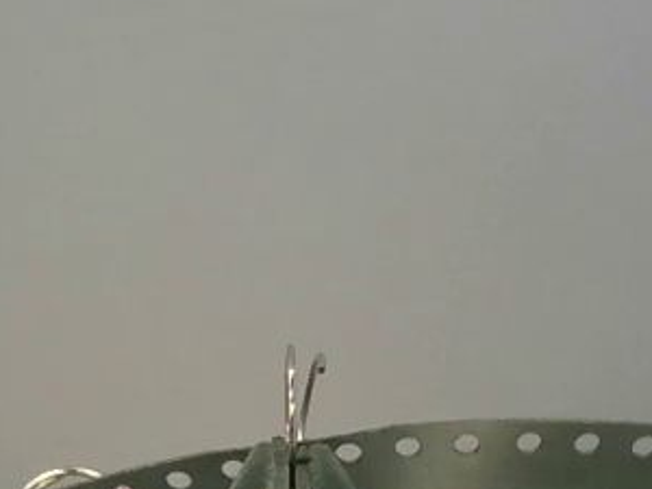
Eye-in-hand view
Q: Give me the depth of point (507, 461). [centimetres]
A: 16.3
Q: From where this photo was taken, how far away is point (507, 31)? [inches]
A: 25.7
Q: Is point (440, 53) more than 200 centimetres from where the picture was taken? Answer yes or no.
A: No.
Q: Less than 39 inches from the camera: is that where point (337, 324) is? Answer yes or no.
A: Yes.
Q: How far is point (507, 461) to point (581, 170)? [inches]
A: 22.5
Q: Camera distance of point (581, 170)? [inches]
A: 27.7
